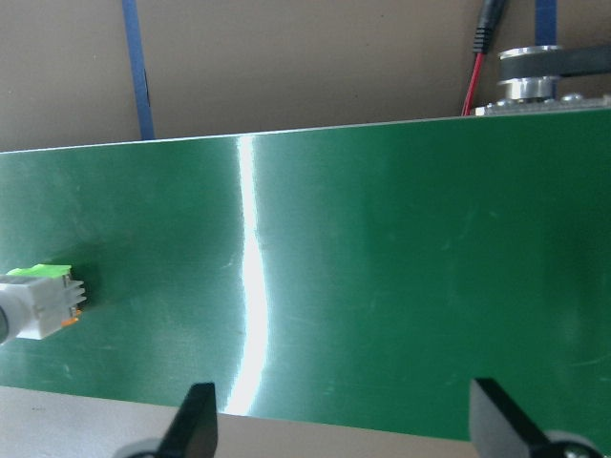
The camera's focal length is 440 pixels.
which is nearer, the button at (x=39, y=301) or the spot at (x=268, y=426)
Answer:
Of the button at (x=39, y=301) and the spot at (x=268, y=426), the camera is closer to the button at (x=39, y=301).
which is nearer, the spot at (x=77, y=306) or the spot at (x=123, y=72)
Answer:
Of the spot at (x=77, y=306) and the spot at (x=123, y=72), the camera is closer to the spot at (x=77, y=306).
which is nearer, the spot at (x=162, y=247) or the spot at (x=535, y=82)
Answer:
Of the spot at (x=162, y=247) and the spot at (x=535, y=82), the camera is closer to the spot at (x=535, y=82).
